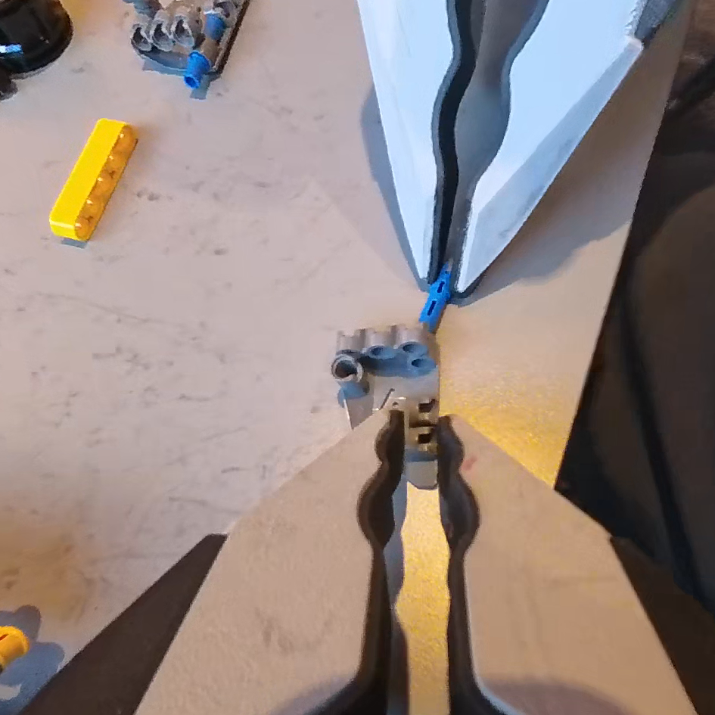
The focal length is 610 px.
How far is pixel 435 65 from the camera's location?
148 millimetres

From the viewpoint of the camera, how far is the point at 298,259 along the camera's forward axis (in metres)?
0.183

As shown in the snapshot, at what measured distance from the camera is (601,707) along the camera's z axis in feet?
0.198

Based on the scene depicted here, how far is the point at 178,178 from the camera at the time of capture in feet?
0.665

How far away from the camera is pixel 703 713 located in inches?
2.29

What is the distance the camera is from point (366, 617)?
7.6 centimetres

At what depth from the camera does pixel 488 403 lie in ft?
0.508
